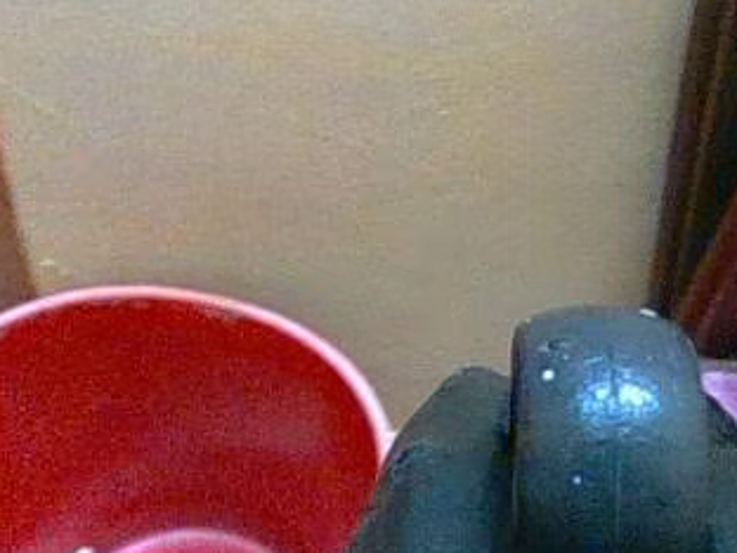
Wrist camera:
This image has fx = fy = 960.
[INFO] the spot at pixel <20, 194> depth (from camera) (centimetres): 67
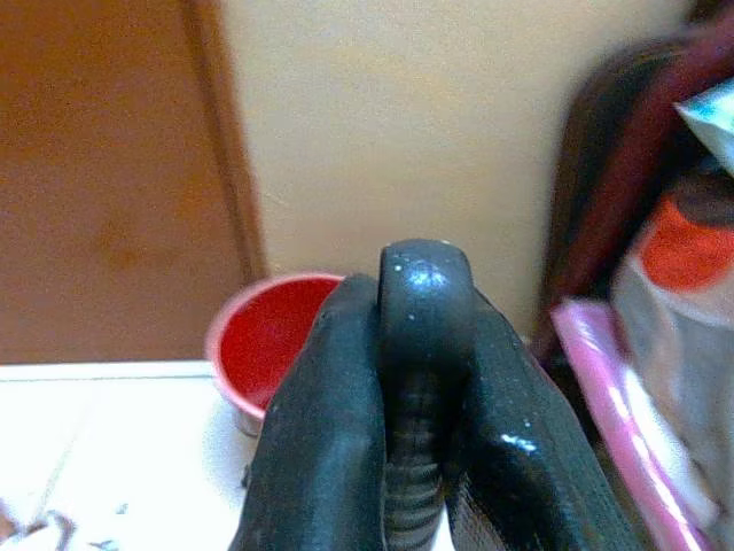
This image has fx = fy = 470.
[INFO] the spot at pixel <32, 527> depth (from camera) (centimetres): 72
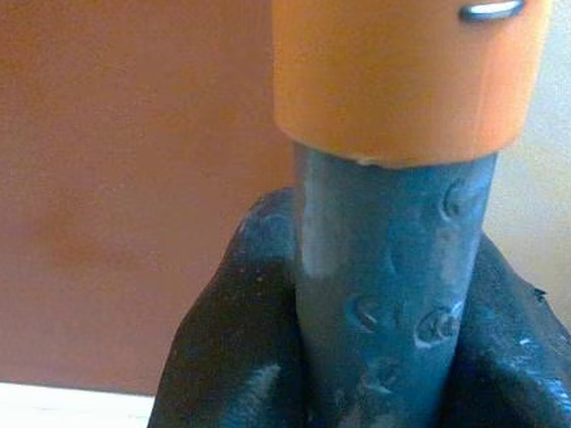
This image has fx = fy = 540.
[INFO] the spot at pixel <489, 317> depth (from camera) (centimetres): 6
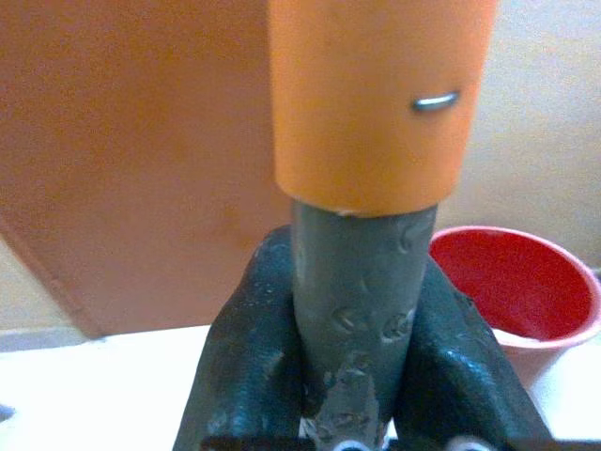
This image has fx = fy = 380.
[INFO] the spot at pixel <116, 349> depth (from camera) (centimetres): 95
